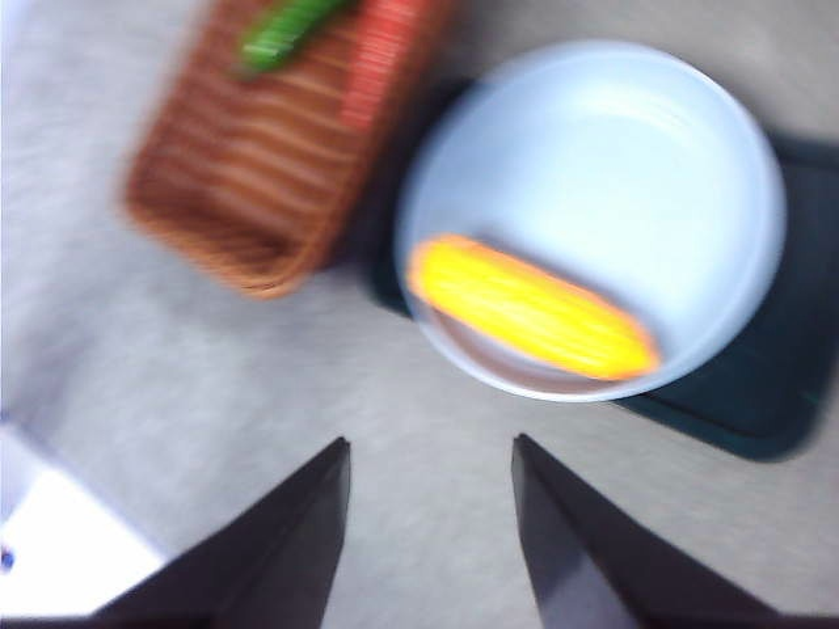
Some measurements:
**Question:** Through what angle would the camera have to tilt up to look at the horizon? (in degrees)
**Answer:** 62 degrees

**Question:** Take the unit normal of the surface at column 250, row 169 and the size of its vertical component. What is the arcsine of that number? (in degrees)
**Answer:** 90 degrees

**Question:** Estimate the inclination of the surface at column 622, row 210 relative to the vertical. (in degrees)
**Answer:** 88 degrees

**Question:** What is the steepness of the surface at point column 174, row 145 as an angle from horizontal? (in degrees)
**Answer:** 74 degrees

